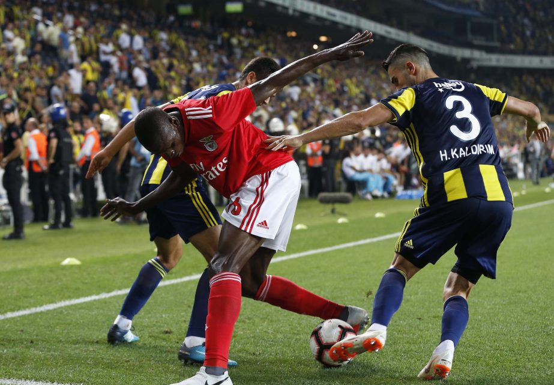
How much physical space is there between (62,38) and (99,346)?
105 ft

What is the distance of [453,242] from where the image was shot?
7.71 m

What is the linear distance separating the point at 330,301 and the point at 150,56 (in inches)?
1611

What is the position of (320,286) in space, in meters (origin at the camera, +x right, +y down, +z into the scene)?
(0.43, 0.93, 13.50)

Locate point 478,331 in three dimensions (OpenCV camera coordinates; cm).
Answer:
(141, 97, 960)

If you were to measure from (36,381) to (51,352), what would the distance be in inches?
56.3

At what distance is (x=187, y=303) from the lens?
12141 mm

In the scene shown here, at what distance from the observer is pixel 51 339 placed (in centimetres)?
953

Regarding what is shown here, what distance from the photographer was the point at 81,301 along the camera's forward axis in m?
12.4

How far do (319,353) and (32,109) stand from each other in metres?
24.2

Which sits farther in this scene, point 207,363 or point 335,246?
point 335,246

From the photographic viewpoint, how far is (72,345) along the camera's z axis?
917 centimetres

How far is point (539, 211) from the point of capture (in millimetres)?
29906

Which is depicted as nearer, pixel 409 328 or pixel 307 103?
pixel 409 328

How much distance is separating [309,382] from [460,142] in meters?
1.58

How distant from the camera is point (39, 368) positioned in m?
7.93

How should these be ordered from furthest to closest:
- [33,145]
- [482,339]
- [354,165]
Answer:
[354,165]
[33,145]
[482,339]

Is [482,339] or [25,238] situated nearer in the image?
[482,339]

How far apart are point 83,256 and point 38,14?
25.2 metres

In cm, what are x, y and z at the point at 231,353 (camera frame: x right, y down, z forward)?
(-29, 104, 884)

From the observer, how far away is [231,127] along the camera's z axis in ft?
24.1

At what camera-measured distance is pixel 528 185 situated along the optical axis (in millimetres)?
54469

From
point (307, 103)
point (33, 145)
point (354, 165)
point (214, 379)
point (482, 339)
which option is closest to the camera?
point (214, 379)
